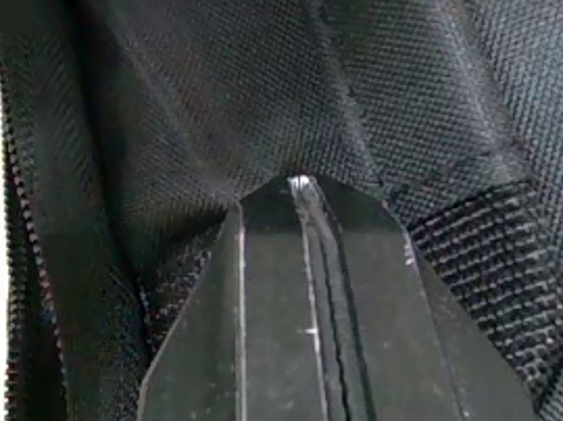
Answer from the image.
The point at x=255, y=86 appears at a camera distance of 108 mm.
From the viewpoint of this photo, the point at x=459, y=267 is 94 mm away.
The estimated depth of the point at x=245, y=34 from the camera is 110 mm.
